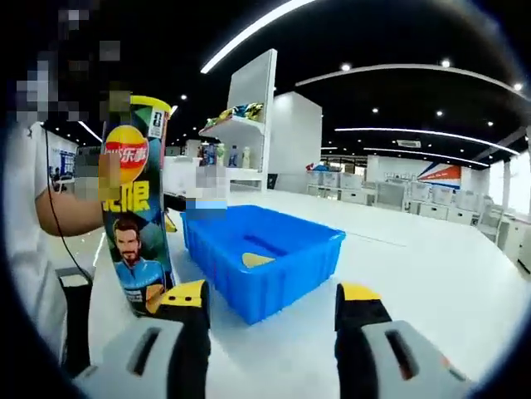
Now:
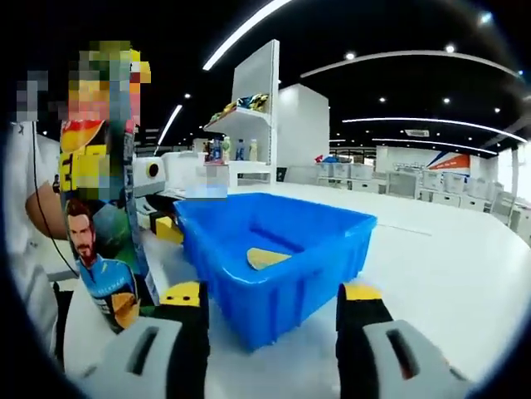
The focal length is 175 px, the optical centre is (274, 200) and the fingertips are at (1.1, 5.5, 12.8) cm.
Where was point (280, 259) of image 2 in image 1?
[267, 261]
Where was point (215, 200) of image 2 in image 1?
[217, 211]
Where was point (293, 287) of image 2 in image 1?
[278, 281]
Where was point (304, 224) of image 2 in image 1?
[291, 235]
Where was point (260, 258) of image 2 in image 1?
[251, 260]
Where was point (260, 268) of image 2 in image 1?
[251, 267]
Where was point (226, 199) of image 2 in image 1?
[226, 210]
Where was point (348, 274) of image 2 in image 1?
[321, 276]
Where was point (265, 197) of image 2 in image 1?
[256, 209]
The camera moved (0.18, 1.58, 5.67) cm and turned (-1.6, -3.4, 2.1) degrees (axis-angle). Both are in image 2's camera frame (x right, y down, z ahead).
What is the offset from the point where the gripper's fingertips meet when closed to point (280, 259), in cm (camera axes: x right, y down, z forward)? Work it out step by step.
Same point in image 1: (267, 261)
Lens distortion: small
Without the rotation = (267, 261) rotated by (1.6, 3.4, -2.1) degrees = (280, 256)
Parallax in y = 256 - 259 = -3 px, too small to triangulate
Estimated depth ≈ 20.1 cm
Right of the camera ≈ 0.6 cm
Down from the camera ≈ 7.1 cm
Offset = (right, down, depth) - fingertips = (0.6, 7.1, 20.1) - (1.1, 5.5, 12.8) = (-0.5, 1.6, 7.3) cm
Between the fingers? no
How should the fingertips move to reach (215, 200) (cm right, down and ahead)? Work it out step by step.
Same point in image 1: (217, 211)
Lens distortion: too large to triangulate
Estimated depth ≈ 27.5 cm
Right of the camera ≈ -9.7 cm
Down from the camera ≈ 0.1 cm
Offset = (right, down, depth) - fingertips = (-9.7, 0.1, 27.5) - (1.1, 5.5, 12.8) = (-10.8, -5.4, 14.7) cm
Between the fingers? no
